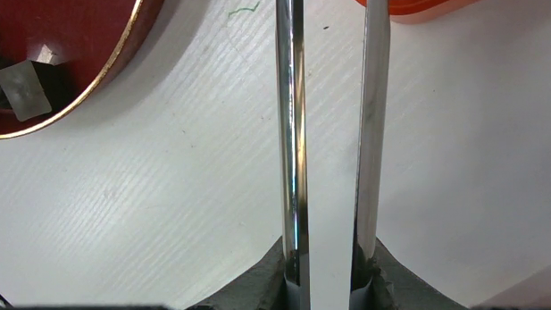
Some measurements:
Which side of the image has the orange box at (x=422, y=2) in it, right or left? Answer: right
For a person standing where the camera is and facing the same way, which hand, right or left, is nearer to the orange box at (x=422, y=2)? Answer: right
